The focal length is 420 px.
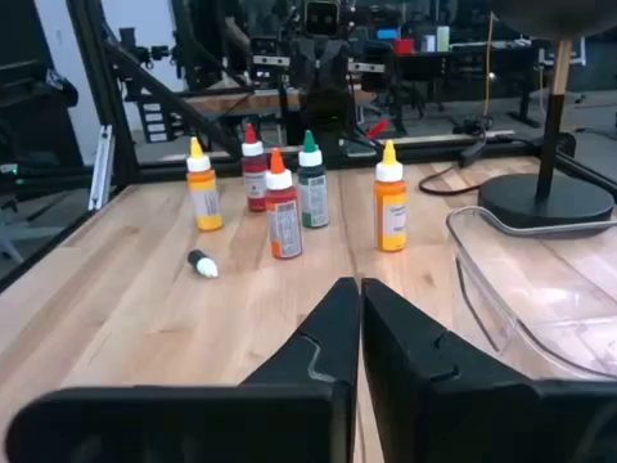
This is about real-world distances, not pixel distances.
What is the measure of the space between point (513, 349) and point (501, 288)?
0.273 feet

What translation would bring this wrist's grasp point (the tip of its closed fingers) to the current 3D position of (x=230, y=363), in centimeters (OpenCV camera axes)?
(-7.6, 8.5, 22.1)

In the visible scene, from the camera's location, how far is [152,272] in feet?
1.539

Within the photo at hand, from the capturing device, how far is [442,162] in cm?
72.6

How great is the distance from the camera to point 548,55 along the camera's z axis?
4.152 m

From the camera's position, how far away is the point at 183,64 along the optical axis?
2034 millimetres

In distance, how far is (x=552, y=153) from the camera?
0.479m

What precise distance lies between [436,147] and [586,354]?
1.724ft

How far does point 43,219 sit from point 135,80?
8.528ft

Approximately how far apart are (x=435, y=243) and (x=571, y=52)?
0.821 feet

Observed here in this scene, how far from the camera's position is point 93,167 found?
0.782 meters

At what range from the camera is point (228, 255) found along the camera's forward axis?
0.491m

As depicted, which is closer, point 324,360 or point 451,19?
point 324,360

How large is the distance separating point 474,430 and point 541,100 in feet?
18.047

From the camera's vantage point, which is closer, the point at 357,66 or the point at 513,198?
the point at 513,198

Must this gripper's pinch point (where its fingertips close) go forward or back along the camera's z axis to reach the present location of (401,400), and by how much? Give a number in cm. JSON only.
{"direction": "back", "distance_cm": 4.0}

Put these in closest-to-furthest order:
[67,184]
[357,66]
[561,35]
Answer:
[561,35] < [357,66] < [67,184]

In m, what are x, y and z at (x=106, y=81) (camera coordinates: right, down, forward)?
(-0.330, -0.245, 0.692)

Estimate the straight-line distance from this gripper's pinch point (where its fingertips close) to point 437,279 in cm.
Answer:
31.8

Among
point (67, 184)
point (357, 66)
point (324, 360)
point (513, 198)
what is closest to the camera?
point (324, 360)

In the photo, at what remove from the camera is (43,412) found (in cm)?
3.6

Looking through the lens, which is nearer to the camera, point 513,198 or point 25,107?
point 513,198

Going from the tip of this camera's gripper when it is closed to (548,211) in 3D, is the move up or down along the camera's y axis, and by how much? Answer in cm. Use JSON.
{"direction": "up", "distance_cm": 4.1}

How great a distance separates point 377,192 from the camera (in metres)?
0.443

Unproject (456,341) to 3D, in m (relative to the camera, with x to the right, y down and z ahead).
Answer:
(0.025, 0.018, 0.069)

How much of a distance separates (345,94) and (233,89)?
4.114ft

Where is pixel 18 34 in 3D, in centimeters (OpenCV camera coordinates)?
(-204.2, -139.2, 300.1)
